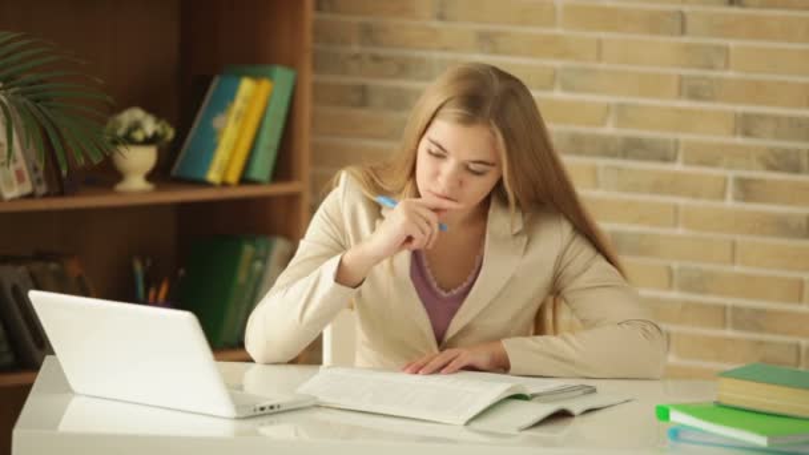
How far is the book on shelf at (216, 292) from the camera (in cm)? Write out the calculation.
Endpoints: (229, 236), (213, 348)
Physical span ≈ 30.3 cm
Apparent span = sqrt((229 - 213)^2 + (348 - 236)^2) = 113 px
Focal length ≈ 1980 px
Depth = focal length * physical span / apparent span = 1980 * 30.3 / 113 = 530.9 cm
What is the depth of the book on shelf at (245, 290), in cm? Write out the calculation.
Endpoints: (258, 235), (236, 346)
Physical span ≈ 30.1 cm
Apparent span = sqrt((258 - 236)^2 + (346 - 235)^2) = 113 px
Depth = focal length * physical span / apparent span = 1980 * 30.1 / 113 = 527.4 cm
